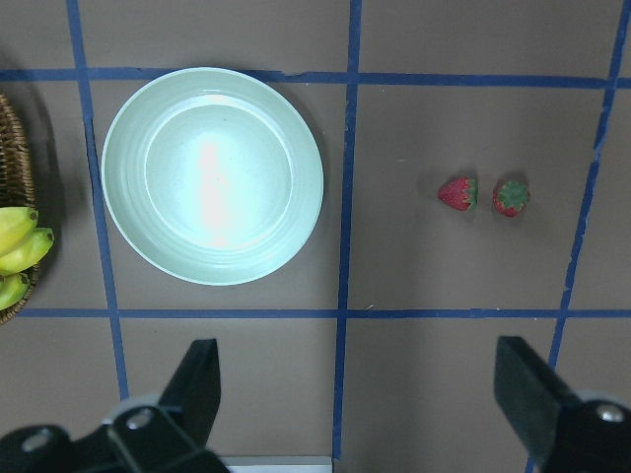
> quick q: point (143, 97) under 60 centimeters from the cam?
yes
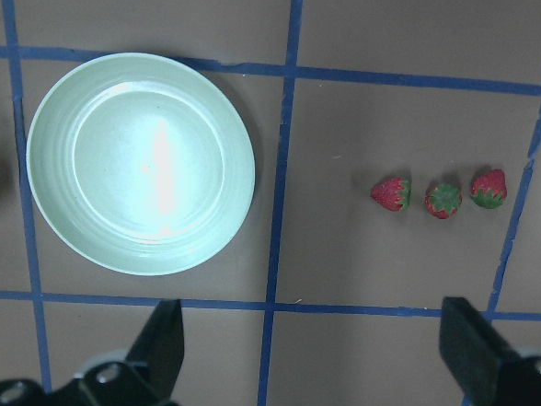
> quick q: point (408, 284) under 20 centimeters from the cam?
no
